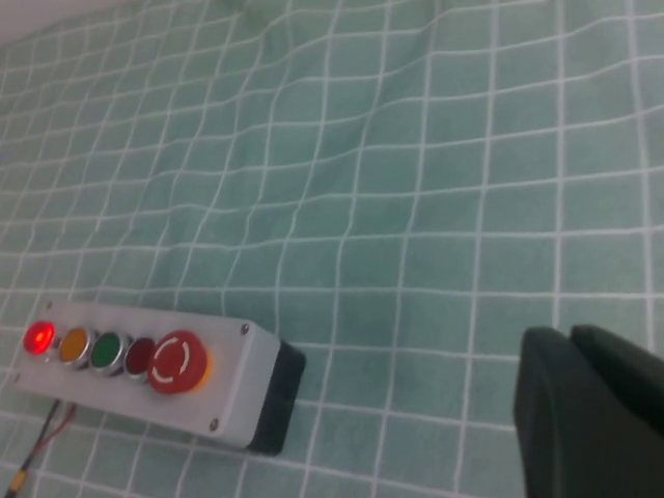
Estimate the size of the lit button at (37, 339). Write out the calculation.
Real span ≈ 2.4 cm
Edges: (33, 354), (44, 321)
Span in pixels = √((44 - 33)² + (354 - 321)²) = 35 px
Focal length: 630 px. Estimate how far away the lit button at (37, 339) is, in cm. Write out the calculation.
Depth = focal length · real span / span in pixels = 630 · 2.4 / 35 = 43.2 cm
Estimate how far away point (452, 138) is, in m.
0.45
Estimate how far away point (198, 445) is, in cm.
44.1
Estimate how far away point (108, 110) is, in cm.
70.2
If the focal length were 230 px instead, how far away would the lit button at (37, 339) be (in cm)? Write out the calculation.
Depth = focal length · real span / span in pixels = 230 · 2.4 / 35 = 15.8 cm
